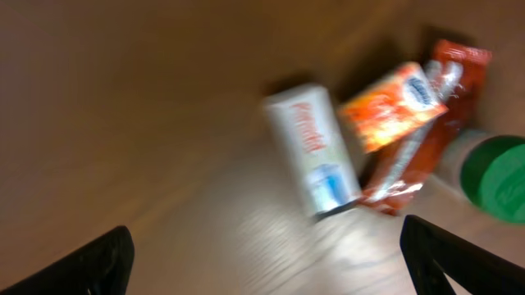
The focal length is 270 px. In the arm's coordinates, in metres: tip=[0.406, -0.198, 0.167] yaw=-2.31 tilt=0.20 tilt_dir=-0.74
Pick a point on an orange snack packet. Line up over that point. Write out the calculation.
Orange snack packet: pixel (398, 105)
Spot straight below the gripper: (261, 142)
Gap right in the picture ≈ 0.112 m
Gap up in the picture ≈ 0.039 m
Picture right, in the arm's axes = (cos(yaw), sin(yaw)) = (cos(-2.31), sin(-2.31)) = (-0.674, -0.739)
Picture up, in the arm's axes = (-sin(yaw), cos(yaw)) = (0.739, -0.674)
Move = gap right · picture right + gap up · picture up = 0.112 · (-0.674, -0.739) + 0.039 · (0.739, -0.674) = (-0.047, -0.109) m
Target = tip + move = (0.406, -0.198) + (-0.047, -0.109) = (0.359, -0.307) m
Length of the move = √((-0.047)² + (-0.109)²) = 0.119 m
Lined up already (within 0.02 m)? 0.119 ≥ 0.02, so no
